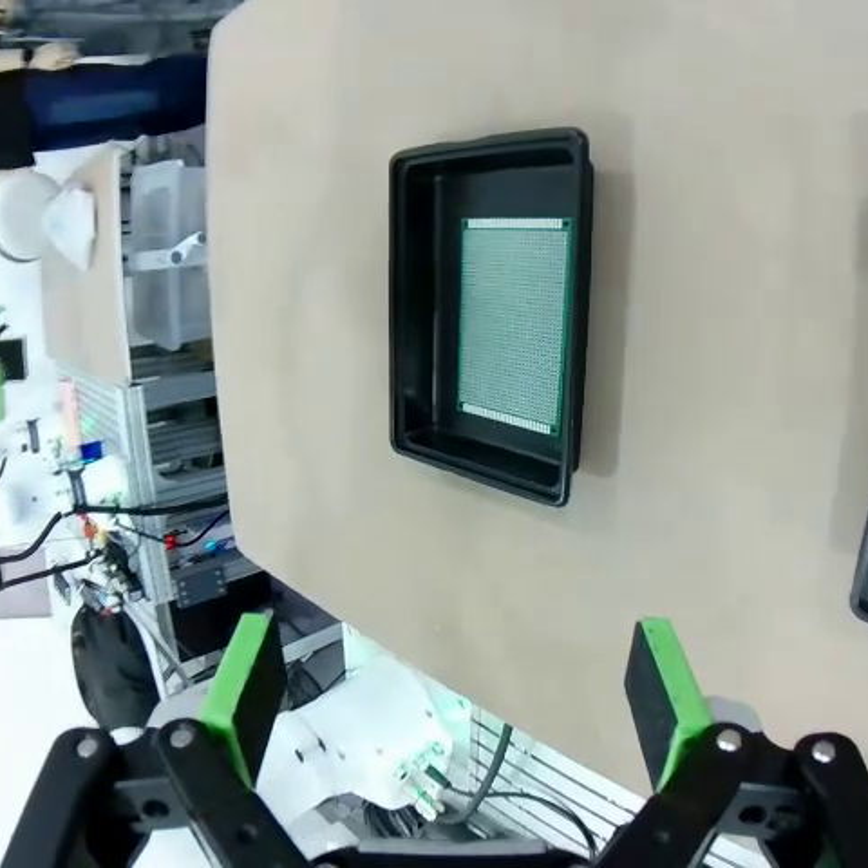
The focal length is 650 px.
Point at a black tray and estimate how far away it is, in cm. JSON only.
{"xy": [489, 212], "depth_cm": 35.8}
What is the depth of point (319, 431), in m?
0.537
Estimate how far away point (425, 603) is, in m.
0.477
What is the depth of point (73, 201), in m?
1.342
